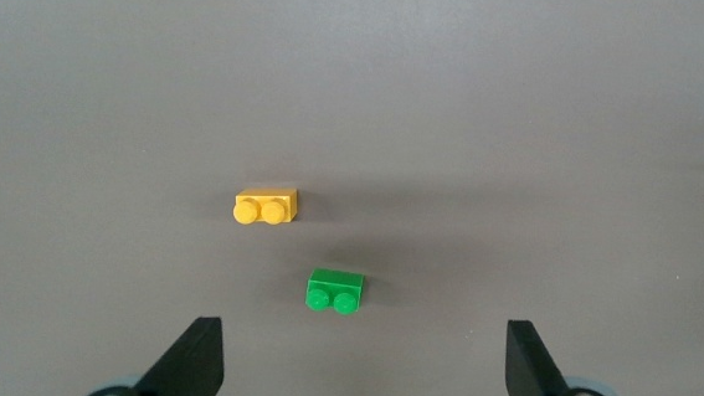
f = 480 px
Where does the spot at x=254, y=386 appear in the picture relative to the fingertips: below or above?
below
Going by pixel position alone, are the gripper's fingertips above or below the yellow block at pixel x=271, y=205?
below
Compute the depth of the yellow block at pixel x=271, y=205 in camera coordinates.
approx. 21 in
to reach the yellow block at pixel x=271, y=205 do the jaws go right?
no
